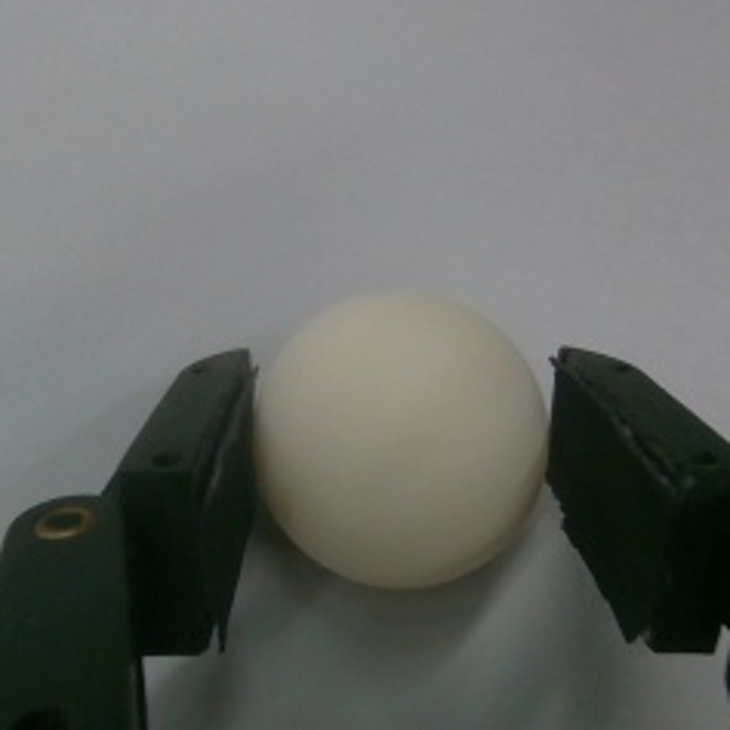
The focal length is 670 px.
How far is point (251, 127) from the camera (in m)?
0.15
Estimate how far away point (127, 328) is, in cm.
11.9
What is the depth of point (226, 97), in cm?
15.6
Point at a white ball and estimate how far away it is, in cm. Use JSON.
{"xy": [398, 438], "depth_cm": 7.4}
